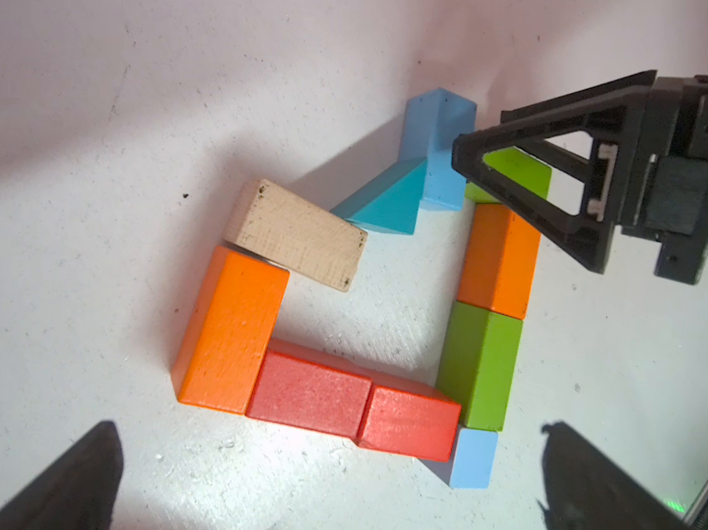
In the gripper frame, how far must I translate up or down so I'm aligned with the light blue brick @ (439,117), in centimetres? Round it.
3 centimetres up

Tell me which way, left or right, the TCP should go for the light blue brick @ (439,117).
right

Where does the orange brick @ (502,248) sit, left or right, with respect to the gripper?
right

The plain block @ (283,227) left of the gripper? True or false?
true

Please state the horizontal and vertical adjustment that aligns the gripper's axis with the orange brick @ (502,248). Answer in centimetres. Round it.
10 centimetres right, 4 centimetres down

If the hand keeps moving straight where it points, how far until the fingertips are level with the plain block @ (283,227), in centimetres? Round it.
10 centimetres

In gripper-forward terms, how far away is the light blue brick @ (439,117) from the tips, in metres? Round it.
0.16 metres

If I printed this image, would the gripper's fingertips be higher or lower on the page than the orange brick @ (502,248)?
lower

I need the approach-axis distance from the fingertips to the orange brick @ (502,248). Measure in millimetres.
145 millimetres

